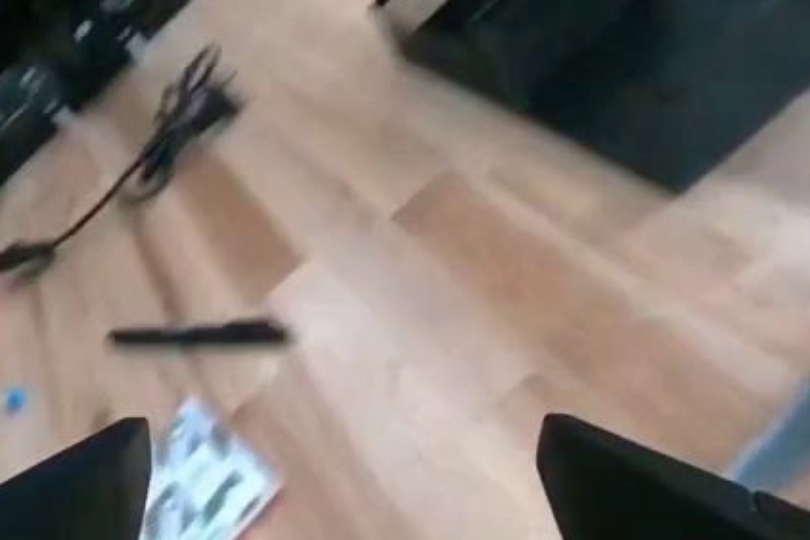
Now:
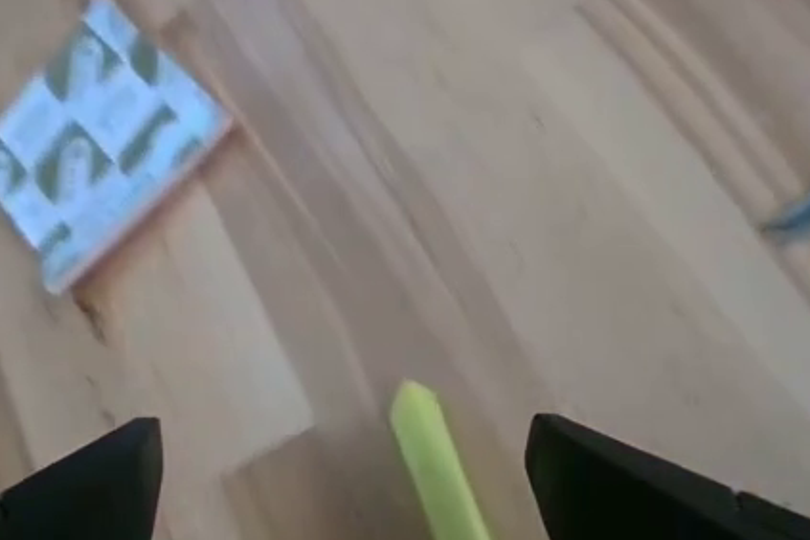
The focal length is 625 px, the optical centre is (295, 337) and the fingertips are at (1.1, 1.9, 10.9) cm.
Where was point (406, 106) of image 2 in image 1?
[394, 474]
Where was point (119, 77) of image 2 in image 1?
[202, 452]
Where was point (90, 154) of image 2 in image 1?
[182, 507]
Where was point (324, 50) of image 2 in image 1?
[338, 434]
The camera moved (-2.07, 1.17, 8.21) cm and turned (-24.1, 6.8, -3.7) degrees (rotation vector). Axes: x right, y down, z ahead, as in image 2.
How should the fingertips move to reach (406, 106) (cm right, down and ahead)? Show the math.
Same point in image 1: (394, 474)
Lens distortion: small
Corrected for the turn = (394, 474) rotated by (24.1, -6.8, 3.7) degrees = (317, 211)
Shift in y = 211 - 106 = 105 px
Pixels from centre = 211 - 337 = -126 px
Depth = (focal length * move down - pixels from centre * move ahead) / shift = (625 * 1.17 - (-126) * 8.21) / 105 = (731.25 - (-1034.46)) / 105 = 1765.71 / 105 = 16.8 cm
Right of the camera = (x - centre x) * depth / focal length = (406 - 295) * 16.8 / 625 = 3.0 cm
Down from the camera = (y - centre y) * depth / focal length = (106 - 337) * 16.8 / 625 = -6.2 cm
Offset = (right, down, depth) - fingertips = (3.0, -6.2, 16.8) - (1.1, 1.9, 10.9) = (1.9, -8.1, 5.9) cm
If I closed now, would that point be between the fingertips? no
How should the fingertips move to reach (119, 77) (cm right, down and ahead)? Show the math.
Same point in image 1: (202, 452)
Lens distortion: small
Corrected for the turn = (202, 452) rotated by (24.1, -6.8, 3.7) degrees = (123, 175)
Shift in y = 175 - 77 = 98 px
Pixels from centre = 175 - 337 = -162 px
Depth = (focal length * move down - pixels from centre * move ahead) / shift = (625 * 1.17 - (-162) * 8.21) / 98 = (731.25 - (-1330.02)) / 98 = 2061.27 / 98 = 21.0 cm
Right of the camera = (x - centre x) * depth / focal length = (119 - 295) * 21.0 / 625 = -5.9 cm
Down from the camera = (y - centre y) * depth / focal length = (77 - 337) * 21.0 / 625 = -8.7 cm
Offset = (right, down, depth) - fingertips = (-5.9, -8.7, 21.0) - (1.1, 1.9, 10.9) = (-7.0, -10.6, 10.1) cm
If I closed now, would that point be between the fingertips? no
